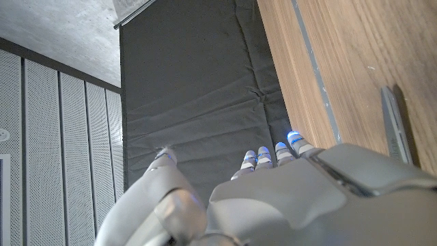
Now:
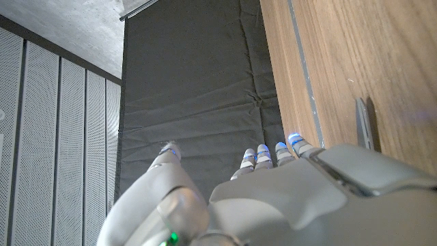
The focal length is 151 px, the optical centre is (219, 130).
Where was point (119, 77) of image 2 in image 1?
[118, 86]
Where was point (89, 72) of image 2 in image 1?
[88, 83]
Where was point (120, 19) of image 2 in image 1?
[114, 27]
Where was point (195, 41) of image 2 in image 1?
[192, 42]
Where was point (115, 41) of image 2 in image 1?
[111, 50]
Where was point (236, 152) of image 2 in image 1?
[243, 151]
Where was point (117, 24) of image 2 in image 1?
[111, 33]
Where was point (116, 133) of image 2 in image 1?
[120, 142]
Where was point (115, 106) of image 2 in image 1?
[116, 115]
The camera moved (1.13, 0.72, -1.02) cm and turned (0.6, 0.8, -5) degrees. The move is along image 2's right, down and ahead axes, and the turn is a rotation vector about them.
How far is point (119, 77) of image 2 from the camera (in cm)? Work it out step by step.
Match in image 1: (118, 86)
Lens distortion: small
Corrected for the turn = (118, 86) rotated by (-0.6, -0.8, 5) degrees = (119, 79)
Shift in y = 79 - 77 = 2 px, too small to triangulate
Depth ≈ 178.2 cm
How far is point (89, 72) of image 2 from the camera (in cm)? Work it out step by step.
Match in image 1: (88, 83)
Lens distortion: small
Corrected for the turn = (88, 83) rotated by (-0.6, -0.8, 5) degrees = (89, 73)
Shift in y = 73 - 72 = 1 px, too small to triangulate
Depth ≈ 147.2 cm
